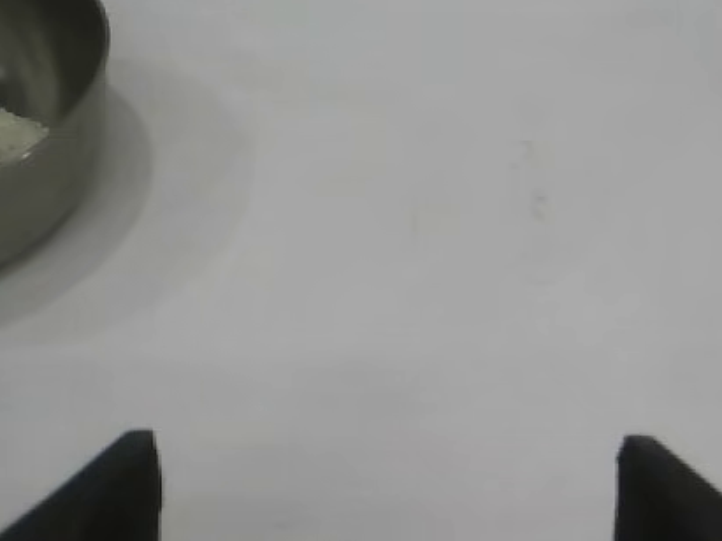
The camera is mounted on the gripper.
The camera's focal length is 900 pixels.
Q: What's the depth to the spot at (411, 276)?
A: The photo places the spot at (411, 276) at a depth of 408 millimetres.
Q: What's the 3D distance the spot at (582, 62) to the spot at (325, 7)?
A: The estimated distance from the spot at (325, 7) to the spot at (582, 62) is 159 millimetres.
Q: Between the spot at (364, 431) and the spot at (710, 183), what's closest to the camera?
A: Of the spot at (364, 431) and the spot at (710, 183), nearest the camera position is the spot at (364, 431).
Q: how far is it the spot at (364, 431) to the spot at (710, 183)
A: The distance separating the spot at (364, 431) and the spot at (710, 183) is roughly 217 millimetres.
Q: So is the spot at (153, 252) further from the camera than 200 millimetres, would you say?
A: yes
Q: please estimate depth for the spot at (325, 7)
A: In camera coordinates, the spot at (325, 7) has a depth of 550 millimetres.
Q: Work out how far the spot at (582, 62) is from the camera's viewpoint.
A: The z-distance from the camera to the spot at (582, 62) is 507 millimetres.
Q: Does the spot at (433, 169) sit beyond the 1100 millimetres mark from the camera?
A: no
